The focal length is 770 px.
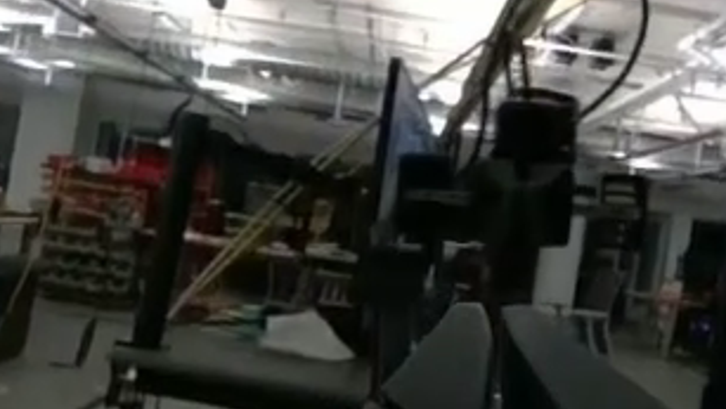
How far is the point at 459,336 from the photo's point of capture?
0.302 ft

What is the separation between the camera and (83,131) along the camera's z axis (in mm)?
5004

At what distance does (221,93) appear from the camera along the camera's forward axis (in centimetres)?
498.3

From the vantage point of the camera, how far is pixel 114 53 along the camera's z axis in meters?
4.966

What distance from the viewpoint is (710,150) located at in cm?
452.9

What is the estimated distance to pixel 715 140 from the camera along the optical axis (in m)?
4.516

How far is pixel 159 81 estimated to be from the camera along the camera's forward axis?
498.9 cm

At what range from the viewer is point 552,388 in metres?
0.076

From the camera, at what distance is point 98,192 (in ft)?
15.502
